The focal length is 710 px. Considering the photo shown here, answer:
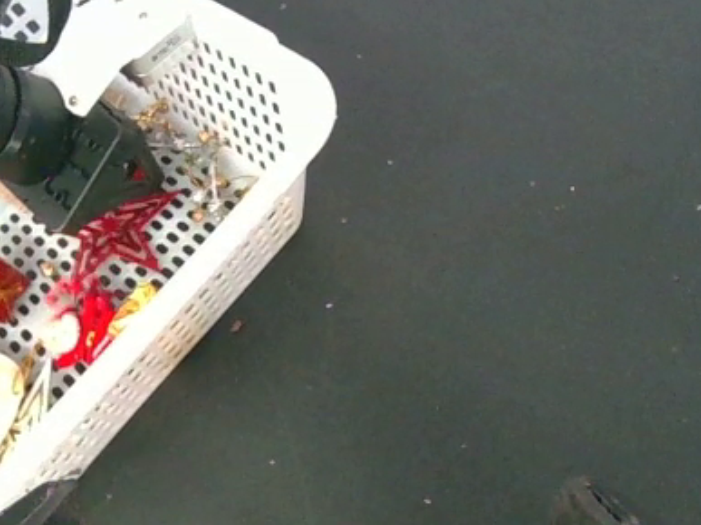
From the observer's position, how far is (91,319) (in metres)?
0.398

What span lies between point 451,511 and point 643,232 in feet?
0.575

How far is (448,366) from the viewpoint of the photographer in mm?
370

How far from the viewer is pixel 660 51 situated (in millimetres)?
428

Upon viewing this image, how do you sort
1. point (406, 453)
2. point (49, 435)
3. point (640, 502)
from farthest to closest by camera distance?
1. point (406, 453)
2. point (640, 502)
3. point (49, 435)

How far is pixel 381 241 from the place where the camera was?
16.16 inches

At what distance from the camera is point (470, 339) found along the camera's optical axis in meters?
0.375

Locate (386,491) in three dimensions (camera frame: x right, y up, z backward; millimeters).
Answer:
(17, -113, -349)

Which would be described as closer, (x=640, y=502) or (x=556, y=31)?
(x=640, y=502)

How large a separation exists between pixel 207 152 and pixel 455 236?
0.529 ft

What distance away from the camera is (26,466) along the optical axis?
10.94 inches

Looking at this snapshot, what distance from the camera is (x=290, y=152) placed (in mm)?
316

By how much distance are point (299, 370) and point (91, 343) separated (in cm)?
12.1

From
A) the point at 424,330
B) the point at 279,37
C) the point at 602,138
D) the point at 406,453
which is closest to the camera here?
the point at 406,453

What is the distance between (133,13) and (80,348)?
0.612ft

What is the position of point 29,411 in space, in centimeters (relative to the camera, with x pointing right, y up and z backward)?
(-18.0, -8.4, -38.3)

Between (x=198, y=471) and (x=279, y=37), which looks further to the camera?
(x=279, y=37)

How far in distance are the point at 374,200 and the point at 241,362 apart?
0.123m

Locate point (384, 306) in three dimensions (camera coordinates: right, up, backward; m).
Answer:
(0.018, -0.024, -0.392)

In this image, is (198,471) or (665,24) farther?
(665,24)

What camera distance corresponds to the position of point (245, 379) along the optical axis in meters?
0.390

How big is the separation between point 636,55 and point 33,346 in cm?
39.9

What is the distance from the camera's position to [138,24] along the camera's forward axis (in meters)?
0.350
